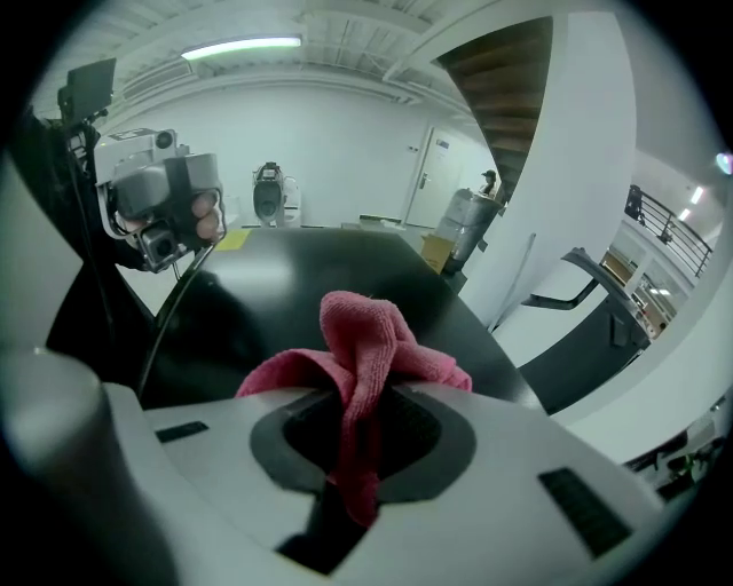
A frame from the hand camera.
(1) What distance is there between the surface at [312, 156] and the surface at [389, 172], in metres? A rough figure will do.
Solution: 1.46 metres
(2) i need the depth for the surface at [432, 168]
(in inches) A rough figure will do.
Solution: 118 inches
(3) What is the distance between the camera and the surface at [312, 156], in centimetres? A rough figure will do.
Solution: 246 centimetres
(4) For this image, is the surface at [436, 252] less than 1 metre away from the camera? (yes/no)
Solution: No
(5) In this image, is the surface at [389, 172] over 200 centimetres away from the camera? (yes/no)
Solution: Yes
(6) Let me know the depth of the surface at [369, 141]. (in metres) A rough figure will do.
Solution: 2.48 metres
